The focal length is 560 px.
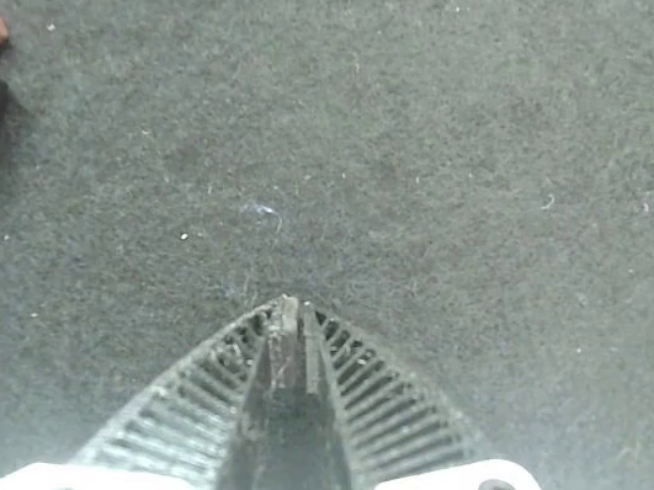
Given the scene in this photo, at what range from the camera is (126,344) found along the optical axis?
0.133 meters

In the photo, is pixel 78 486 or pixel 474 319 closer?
pixel 78 486

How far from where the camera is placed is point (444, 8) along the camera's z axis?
0.131 meters

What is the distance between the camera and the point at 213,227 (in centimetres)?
13.2

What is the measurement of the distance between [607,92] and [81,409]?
14.3 cm

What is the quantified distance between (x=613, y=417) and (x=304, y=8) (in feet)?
0.385

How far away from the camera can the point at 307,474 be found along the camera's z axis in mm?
129

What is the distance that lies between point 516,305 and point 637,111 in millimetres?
52

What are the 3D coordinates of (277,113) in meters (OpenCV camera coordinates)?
(-0.012, -0.031, 0.132)

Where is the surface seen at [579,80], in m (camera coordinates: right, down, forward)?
(0.058, -0.038, 0.129)

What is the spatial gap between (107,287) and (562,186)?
109 millimetres

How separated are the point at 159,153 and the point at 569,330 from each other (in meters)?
0.103

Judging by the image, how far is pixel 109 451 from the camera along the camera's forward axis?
83 mm

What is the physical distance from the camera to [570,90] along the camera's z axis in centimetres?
12.9

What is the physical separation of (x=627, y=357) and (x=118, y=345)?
0.382 feet

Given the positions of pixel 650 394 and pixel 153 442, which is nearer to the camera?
pixel 153 442

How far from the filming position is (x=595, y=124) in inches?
5.08

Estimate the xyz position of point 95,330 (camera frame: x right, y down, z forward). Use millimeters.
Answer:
(-55, 20, 133)

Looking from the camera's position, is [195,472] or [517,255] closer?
[195,472]

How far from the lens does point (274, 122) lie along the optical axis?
13.2 centimetres

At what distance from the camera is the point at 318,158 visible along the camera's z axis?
0.432 ft
